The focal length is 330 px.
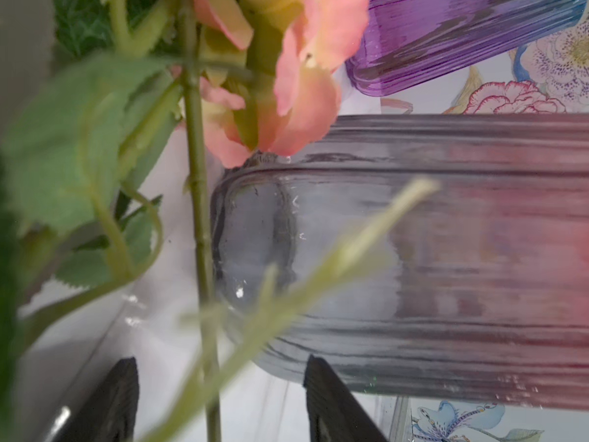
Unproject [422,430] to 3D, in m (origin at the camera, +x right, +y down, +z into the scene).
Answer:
(0.211, 0.340, 0.673)

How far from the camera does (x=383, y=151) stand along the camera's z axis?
0.12 meters

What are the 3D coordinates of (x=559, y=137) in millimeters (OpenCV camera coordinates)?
(70, -22, 106)

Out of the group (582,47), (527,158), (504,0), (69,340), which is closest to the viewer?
(69,340)

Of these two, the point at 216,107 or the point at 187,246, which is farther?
the point at 187,246

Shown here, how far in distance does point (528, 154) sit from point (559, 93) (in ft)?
1.62

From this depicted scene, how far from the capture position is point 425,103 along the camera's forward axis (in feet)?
1.80

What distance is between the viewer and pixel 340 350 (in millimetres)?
118

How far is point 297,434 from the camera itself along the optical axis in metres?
0.20

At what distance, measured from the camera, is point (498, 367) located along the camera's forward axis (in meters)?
0.11

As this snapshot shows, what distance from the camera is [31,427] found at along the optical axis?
67 millimetres

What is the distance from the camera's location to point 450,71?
33.3 centimetres

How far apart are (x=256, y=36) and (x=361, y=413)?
0.266ft

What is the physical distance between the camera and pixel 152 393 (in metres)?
0.10

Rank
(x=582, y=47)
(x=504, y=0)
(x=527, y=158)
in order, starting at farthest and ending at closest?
(x=582, y=47)
(x=504, y=0)
(x=527, y=158)

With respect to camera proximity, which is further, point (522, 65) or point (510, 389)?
point (522, 65)

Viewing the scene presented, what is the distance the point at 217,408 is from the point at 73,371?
0.07 m

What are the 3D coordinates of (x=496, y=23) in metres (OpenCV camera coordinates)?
(0.159, -0.151, 0.297)

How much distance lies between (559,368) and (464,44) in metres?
0.28

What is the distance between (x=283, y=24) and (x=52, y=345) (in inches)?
3.45

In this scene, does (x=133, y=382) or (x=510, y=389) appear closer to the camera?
(x=133, y=382)

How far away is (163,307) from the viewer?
0.10m
